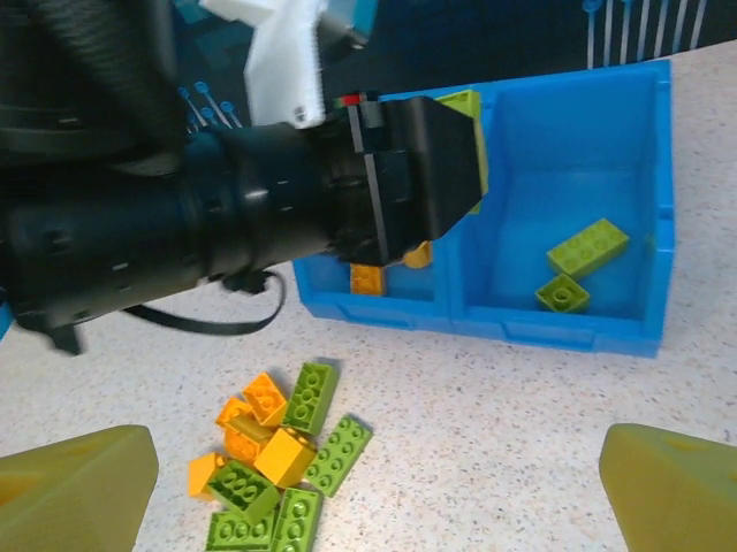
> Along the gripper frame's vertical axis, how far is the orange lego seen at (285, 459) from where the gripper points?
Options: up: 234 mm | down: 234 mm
down: 234 mm
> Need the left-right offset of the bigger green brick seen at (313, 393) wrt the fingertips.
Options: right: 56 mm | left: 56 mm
left: 56 mm
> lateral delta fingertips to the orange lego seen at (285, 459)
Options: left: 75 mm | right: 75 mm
left: 75 mm
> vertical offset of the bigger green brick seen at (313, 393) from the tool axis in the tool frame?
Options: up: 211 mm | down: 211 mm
down: 211 mm
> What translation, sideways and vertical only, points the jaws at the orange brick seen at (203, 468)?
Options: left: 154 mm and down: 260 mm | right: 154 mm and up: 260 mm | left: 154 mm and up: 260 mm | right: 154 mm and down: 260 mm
left: 154 mm and down: 260 mm
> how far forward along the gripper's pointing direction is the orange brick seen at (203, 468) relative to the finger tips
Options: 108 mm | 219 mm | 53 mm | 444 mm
219 mm
